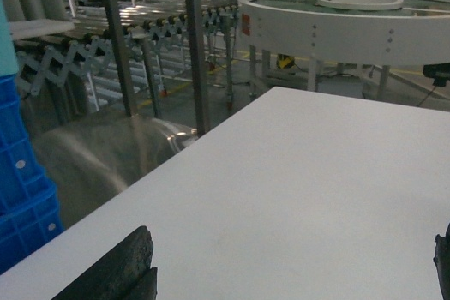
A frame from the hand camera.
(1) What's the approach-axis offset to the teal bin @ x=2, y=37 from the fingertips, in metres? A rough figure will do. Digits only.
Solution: 0.33
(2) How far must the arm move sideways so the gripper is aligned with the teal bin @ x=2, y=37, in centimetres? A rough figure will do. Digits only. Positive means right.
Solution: -30
